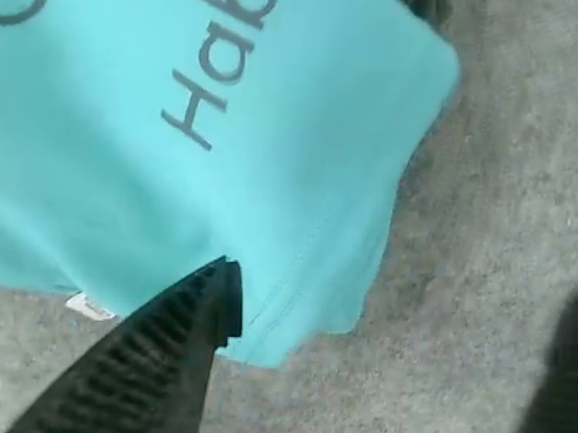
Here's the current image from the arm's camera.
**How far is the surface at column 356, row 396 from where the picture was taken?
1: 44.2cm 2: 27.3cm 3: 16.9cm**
2: 27.3cm

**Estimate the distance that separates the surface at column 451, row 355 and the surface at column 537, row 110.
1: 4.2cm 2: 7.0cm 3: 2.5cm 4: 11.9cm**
4: 11.9cm

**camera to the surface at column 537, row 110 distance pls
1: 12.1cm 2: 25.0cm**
2: 25.0cm

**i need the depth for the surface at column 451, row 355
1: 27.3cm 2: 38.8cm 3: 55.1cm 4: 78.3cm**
1: 27.3cm

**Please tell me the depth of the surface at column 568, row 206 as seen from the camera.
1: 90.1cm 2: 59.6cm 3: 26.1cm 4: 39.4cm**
3: 26.1cm

